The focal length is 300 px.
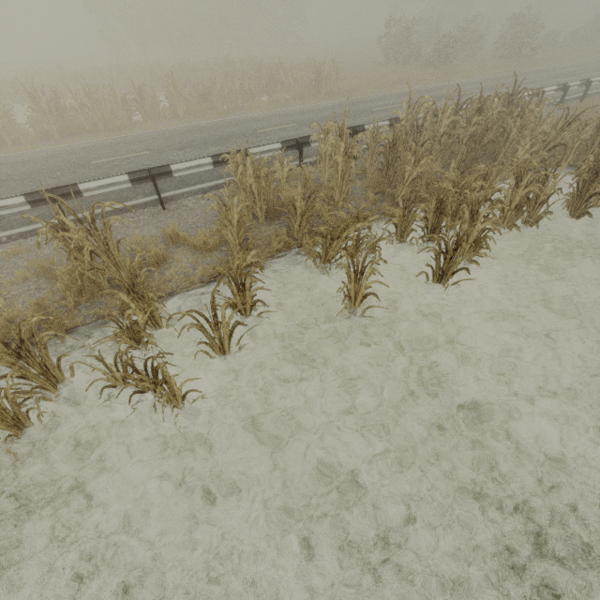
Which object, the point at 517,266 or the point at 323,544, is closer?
the point at 323,544

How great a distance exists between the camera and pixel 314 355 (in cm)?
505

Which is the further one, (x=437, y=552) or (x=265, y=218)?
(x=265, y=218)

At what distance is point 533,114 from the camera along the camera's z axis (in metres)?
8.23

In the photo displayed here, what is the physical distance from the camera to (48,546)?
10.8ft

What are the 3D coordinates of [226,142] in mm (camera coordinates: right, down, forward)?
(-2622, -5594, 10688)

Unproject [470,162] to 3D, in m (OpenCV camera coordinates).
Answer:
(4.93, -3.98, 8.70)

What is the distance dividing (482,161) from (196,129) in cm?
1074

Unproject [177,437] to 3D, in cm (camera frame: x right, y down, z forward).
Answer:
(-168, 188, 412)

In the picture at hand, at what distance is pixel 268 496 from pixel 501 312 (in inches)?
198

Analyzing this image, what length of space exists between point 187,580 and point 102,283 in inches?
174

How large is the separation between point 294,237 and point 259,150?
3.28 metres

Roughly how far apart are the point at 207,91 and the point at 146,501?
19.6 m

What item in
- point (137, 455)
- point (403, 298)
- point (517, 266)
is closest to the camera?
point (137, 455)

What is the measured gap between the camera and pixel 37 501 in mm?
3611

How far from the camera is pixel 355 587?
2.97 m

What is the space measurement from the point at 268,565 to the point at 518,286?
6312mm

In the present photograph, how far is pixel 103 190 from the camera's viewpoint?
684 centimetres

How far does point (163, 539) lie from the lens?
3299 millimetres

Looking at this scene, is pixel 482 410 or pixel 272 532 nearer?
pixel 272 532

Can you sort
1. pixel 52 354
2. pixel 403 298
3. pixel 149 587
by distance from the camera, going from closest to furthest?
1. pixel 149 587
2. pixel 52 354
3. pixel 403 298

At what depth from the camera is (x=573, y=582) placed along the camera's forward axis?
9.64ft

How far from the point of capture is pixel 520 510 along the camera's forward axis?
338cm
